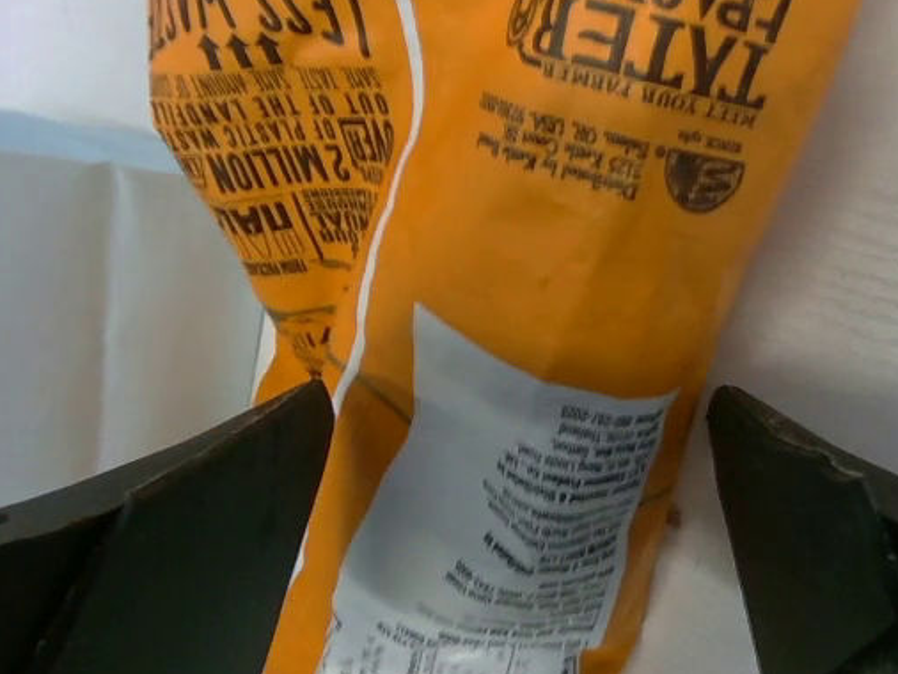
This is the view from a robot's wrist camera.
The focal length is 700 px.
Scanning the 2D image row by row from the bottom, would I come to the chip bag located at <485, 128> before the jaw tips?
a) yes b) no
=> b
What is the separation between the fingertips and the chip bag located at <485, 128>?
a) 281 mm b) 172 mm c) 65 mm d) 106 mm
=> c
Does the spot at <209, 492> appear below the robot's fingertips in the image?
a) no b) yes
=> b
